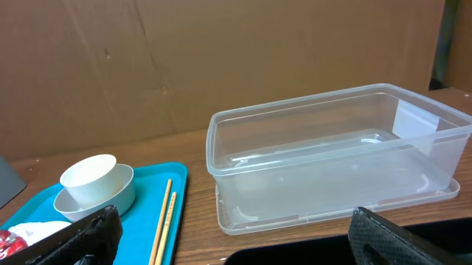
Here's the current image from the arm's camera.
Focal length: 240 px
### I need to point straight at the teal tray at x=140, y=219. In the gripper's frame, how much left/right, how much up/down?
Left 14.6 centimeters, down 20.6 centimeters

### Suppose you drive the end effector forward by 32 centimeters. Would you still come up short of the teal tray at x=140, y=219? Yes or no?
No

